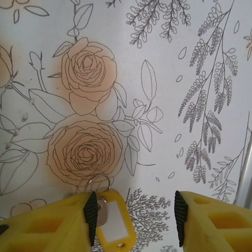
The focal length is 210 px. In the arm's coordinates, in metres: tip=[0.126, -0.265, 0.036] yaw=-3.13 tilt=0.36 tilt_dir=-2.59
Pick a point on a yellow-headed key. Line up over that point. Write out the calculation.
Yellow-headed key: at (114, 220)
Going straight down, the gripper lands at: (122, 175)
Gap right in the picture ≈ -0.005 m
Gap up in the picture ≈ -0.030 m
Picture right, in the arm's axes = (cos(yaw), sin(yaw)) = (cos(-3.13), sin(-3.13)) = (-1.000, -0.012)
Picture up, in the arm's axes = (-sin(yaw), cos(yaw)) = (0.012, -1.000)
Move = gap right × picture right + gap up × picture up = -0.005 × (-1.000, -0.012) + (-0.030) × (0.012, -1.000) = (0.005, 0.030) m
Goal = tip + move = (0.126, -0.265) + (0.005, 0.030) = (0.131, -0.235) m
Distance to move = √(0.005² + 0.030²) = 0.030 m
Lined up already (within 0.02 m)? 0.030 ≥ 0.02, so no
